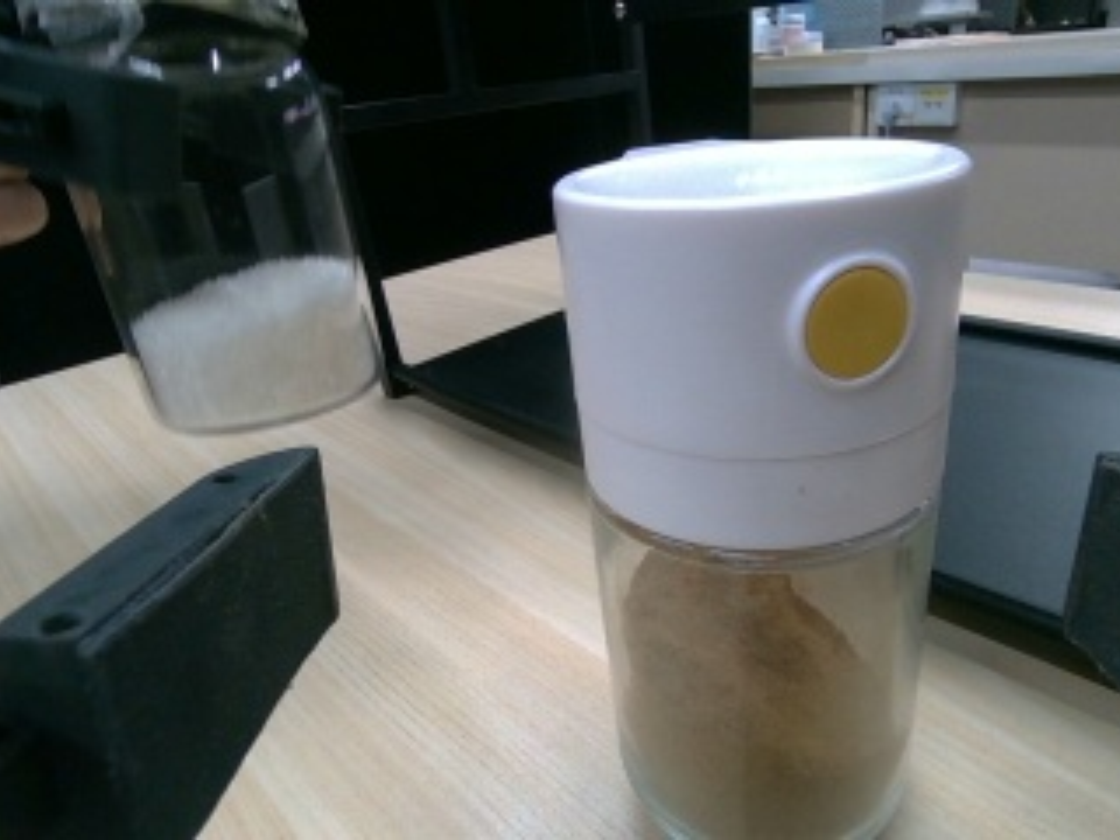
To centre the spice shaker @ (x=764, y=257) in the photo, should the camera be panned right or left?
right
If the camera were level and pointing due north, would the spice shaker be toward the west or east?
east
